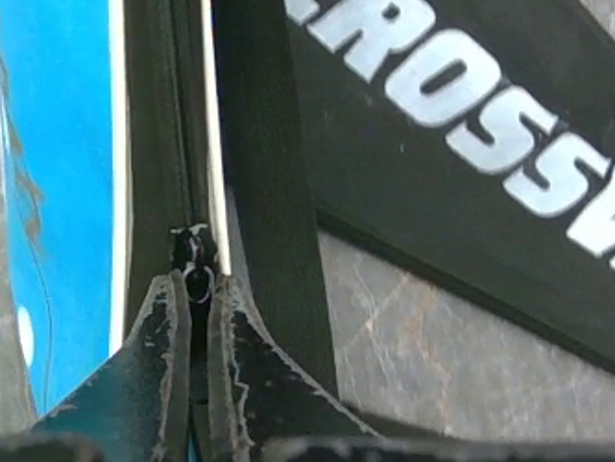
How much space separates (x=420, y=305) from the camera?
17.26 inches

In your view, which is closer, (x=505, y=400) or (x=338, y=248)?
(x=338, y=248)

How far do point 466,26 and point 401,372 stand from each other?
18.3 centimetres

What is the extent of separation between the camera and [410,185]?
0.420 m

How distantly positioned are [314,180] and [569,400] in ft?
0.672

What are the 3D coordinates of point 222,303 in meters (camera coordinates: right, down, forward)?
(-0.014, 0.011, 0.126)

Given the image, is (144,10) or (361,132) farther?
(361,132)

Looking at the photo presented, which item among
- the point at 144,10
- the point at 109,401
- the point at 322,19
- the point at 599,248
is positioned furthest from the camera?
the point at 599,248

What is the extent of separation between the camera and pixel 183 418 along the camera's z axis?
8.5 cm

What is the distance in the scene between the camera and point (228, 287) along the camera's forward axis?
134 mm

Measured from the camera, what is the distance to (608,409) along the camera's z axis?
49.0cm

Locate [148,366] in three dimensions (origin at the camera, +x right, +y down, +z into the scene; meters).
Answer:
(-0.020, 0.017, 0.097)

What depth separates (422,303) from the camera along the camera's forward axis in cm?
43.9

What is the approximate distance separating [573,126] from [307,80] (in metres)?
0.153

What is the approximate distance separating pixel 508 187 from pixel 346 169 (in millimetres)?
91

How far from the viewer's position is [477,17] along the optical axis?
413 millimetres

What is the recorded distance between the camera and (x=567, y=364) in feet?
1.565

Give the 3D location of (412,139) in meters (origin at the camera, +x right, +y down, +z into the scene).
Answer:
(0.052, -0.047, 0.415)

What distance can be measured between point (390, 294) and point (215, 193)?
302 mm

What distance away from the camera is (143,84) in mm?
134

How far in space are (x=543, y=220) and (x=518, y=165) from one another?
0.034 metres

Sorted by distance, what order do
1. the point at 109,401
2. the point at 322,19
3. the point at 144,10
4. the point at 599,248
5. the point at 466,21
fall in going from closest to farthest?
the point at 109,401 → the point at 144,10 → the point at 322,19 → the point at 466,21 → the point at 599,248

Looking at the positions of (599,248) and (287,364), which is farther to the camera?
(599,248)
